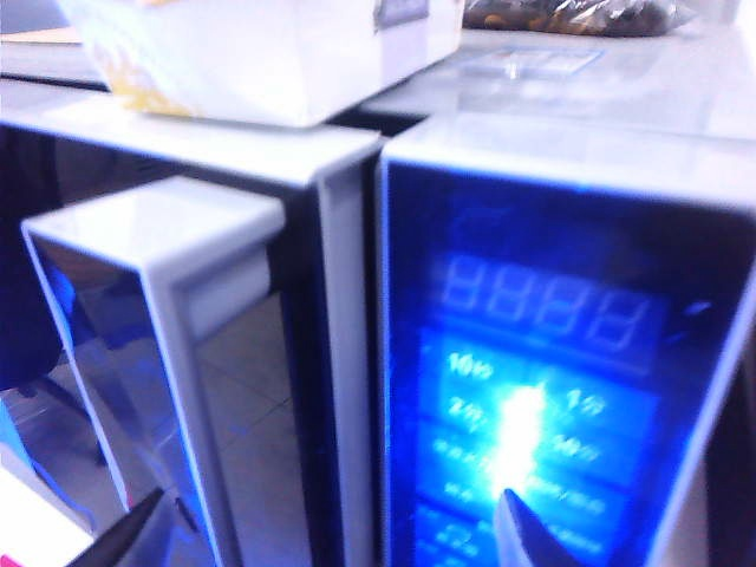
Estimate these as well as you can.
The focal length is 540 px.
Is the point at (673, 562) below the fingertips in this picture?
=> Yes.
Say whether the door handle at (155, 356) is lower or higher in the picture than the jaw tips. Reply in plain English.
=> The door handle at (155, 356) is higher in the picture.
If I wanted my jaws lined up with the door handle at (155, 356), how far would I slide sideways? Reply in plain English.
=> Measured sideways from the fingers, the position of the door handle at (155, 356) is 34 mm left.
